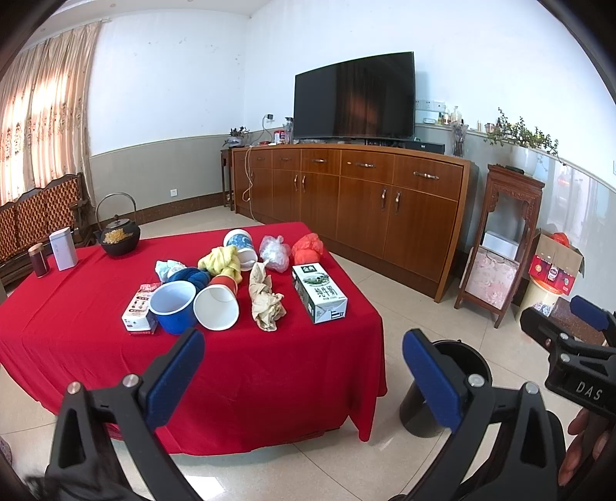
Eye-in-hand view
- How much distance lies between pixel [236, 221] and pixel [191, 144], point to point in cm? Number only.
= 124.1
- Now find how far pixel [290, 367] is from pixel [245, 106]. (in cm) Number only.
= 333.2
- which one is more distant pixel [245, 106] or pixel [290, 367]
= pixel [245, 106]
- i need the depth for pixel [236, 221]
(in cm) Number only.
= 241.3
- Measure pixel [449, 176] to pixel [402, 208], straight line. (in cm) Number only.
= 33.4
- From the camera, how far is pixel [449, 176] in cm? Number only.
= 92.6
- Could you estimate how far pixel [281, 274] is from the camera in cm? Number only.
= 49.7
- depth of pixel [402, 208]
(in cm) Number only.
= 118.7
